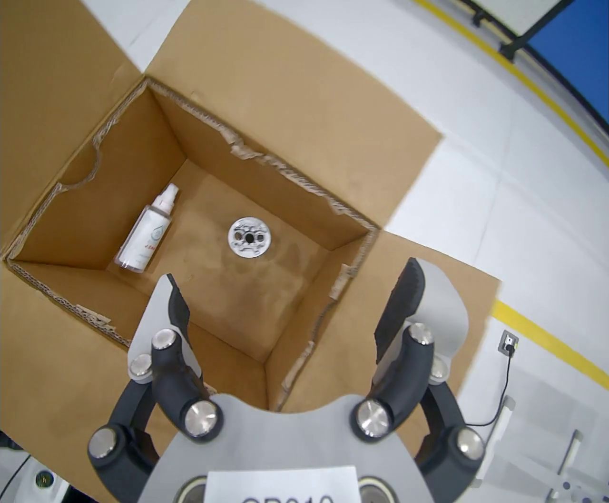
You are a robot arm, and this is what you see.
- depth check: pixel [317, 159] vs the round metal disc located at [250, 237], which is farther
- the round metal disc located at [250, 237]
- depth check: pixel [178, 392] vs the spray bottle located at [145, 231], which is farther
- the spray bottle located at [145, 231]
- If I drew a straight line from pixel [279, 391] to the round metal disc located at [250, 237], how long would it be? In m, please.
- I'd say 0.196 m.
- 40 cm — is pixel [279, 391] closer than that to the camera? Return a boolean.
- true
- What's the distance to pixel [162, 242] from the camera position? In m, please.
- It's roughly 0.351 m from the lens.
